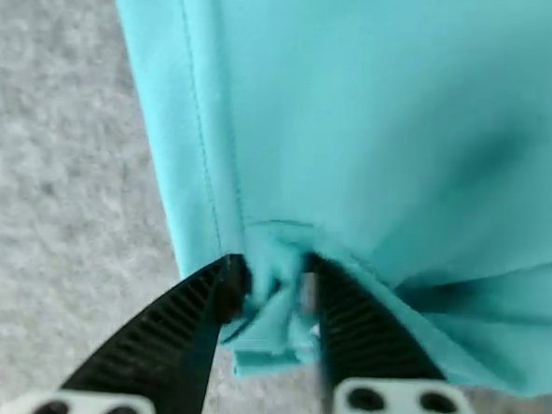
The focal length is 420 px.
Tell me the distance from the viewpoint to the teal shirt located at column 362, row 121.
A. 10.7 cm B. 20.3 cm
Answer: A. 10.7 cm
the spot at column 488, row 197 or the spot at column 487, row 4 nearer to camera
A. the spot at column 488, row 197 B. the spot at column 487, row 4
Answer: B. the spot at column 487, row 4
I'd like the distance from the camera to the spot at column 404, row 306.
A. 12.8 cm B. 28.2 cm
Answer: A. 12.8 cm
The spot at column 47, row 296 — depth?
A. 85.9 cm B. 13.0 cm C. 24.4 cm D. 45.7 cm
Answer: B. 13.0 cm
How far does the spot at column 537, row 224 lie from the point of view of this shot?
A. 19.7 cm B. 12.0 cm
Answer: B. 12.0 cm
